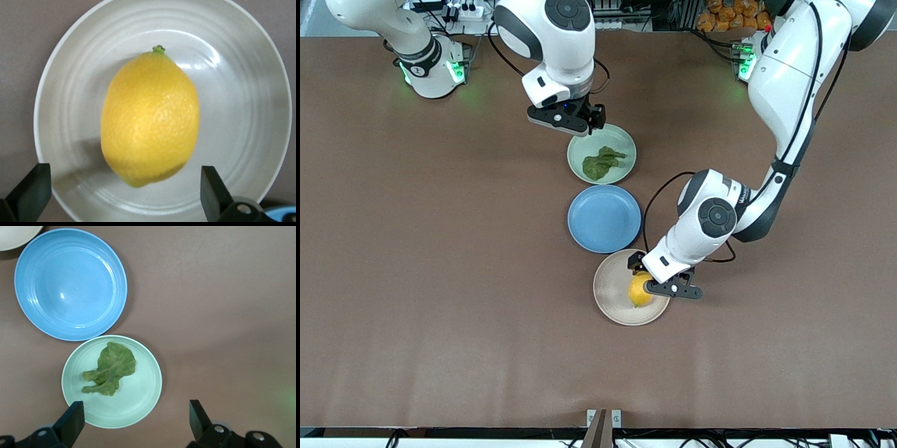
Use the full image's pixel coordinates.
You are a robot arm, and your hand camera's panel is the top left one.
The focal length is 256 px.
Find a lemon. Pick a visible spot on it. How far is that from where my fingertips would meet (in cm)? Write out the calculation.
Where the fingertips would meet: at (126, 177), depth ≈ 16.4 cm
Lemon: at (150, 117), depth ≈ 14.1 cm
Forward = object depth − fingertip depth = 14.1 − 16.4 = -2.3 cm
Right of the fingertips ≈ 1.5 cm
Down from the fingertips ≈ -4.3 cm
Total distance = √(forward² + right² + down²) = √((-2.3)² + 1.5² + (-4.3)²) = 5.1 cm
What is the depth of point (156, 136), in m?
0.141
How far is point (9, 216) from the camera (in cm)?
10.4
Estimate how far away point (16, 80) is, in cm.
18.5
